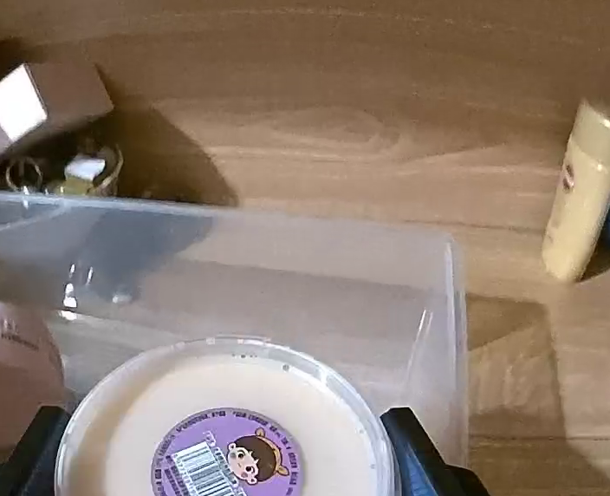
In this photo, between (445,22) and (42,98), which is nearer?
(42,98)

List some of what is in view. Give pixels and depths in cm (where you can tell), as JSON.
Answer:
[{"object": "clear plastic bin", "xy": [438, 314]}, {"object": "cream round tub", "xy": [225, 487], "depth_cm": 9.3}]

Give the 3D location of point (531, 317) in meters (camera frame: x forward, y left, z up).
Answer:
(0.269, -0.123, -0.035)

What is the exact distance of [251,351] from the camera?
4.51 inches

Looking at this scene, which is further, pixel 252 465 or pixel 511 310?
pixel 511 310

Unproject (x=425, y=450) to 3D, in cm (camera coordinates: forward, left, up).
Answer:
(9.5, -2.4, -3.8)

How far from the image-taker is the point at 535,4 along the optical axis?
251 mm

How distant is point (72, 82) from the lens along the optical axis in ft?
0.891

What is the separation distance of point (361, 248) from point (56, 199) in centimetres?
13.5

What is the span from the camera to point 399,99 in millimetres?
296

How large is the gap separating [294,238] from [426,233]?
0.167 ft

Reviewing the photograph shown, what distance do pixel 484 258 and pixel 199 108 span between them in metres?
0.192

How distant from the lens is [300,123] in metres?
0.312

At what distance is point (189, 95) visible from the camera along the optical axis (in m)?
0.308

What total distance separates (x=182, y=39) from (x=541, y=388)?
0.265 metres

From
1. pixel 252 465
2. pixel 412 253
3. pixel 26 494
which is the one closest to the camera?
pixel 26 494

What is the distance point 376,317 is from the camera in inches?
8.93

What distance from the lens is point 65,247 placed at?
9.34 inches
